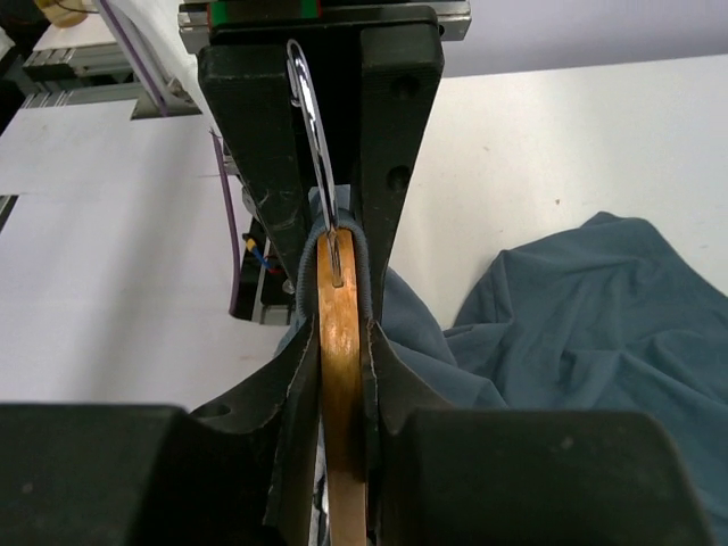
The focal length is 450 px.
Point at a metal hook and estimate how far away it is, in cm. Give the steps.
Location: (299, 74)
Endpoints: (290, 40), (339, 255)
Apparent span = √((339 − 290)² + (255 − 40)²) = 221 px
Real span ≈ 5.8 cm
Distance = focal length × real span ÷ apparent span = 450 × 5.8 ÷ 221 = 11.8 cm
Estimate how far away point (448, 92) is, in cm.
64.9
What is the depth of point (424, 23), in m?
0.117
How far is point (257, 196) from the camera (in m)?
0.146
